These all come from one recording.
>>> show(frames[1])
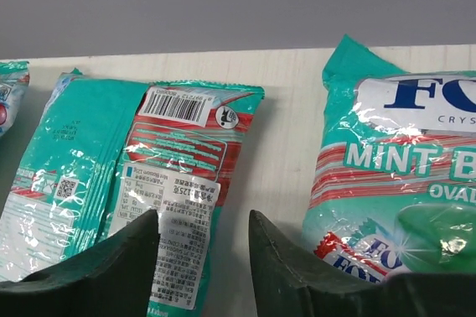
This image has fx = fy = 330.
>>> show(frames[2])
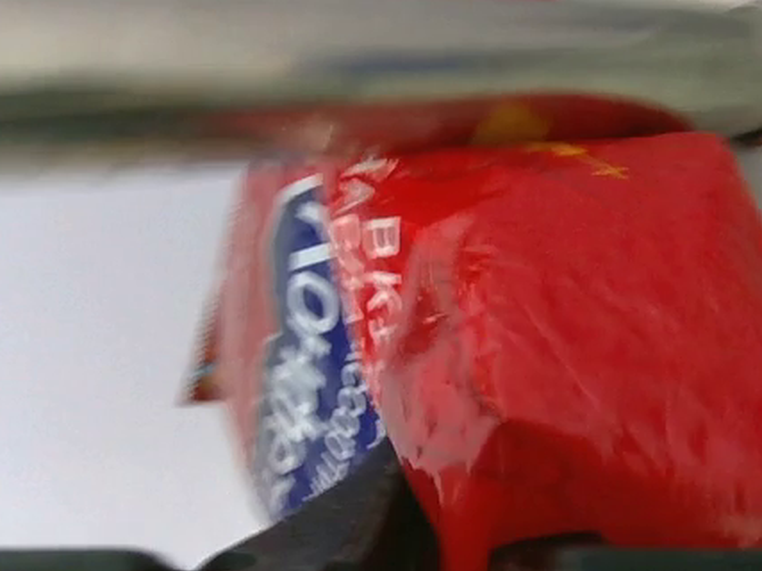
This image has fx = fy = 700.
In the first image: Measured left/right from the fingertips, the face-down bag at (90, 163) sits 0.06 m left.
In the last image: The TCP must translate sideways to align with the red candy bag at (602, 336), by 0.02 m right.
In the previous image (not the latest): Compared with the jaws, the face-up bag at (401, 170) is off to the right.
